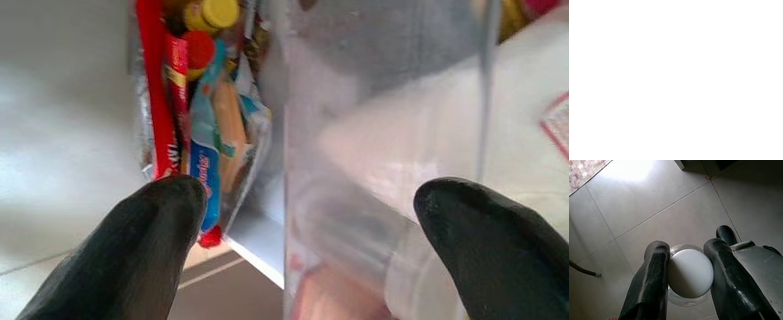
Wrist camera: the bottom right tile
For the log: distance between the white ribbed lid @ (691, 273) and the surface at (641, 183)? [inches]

Just about 26.7 in.

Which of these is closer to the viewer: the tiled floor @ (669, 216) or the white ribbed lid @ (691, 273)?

The white ribbed lid is closer.

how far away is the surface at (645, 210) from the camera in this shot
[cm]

Estimated at 68.1 cm.

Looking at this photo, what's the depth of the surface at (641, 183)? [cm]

The depth is 65.9 cm.

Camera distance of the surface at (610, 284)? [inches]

Approximately 33.3 in.

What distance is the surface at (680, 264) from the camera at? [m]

The surface at (680, 264) sits about 0.078 m away.

